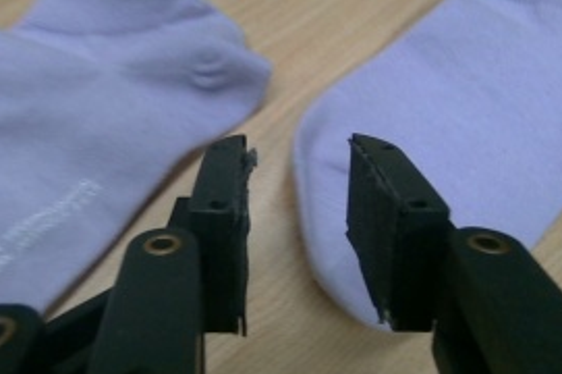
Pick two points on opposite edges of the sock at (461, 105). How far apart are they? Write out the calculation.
Real span ≈ 8.2 cm
Opposite edges: (404, 37), (554, 217)
Span in pixels = √((554 − 404)² + (217 − 37)²) = 234 px
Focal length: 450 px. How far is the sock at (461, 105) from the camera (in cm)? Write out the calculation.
Depth = focal length × real span ÷ span in pixels = 450 × 8.2 ÷ 234 = 15.8 cm
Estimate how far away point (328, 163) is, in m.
0.15
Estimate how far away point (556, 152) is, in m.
0.16
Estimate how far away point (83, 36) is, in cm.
16.3
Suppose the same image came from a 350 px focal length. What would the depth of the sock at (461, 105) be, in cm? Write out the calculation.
Depth = focal length × real span ÷ span in pixels = 350 × 8.2 ÷ 234 = 12.3 cm
